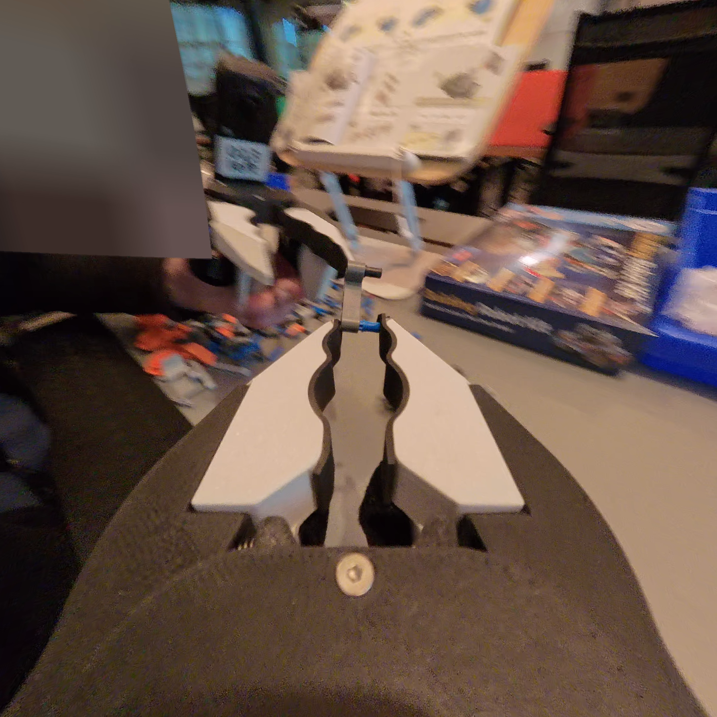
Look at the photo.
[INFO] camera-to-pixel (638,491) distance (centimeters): 23
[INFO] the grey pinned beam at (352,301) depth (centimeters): 14
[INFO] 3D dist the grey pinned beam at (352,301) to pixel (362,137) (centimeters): 37
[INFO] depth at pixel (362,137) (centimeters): 40
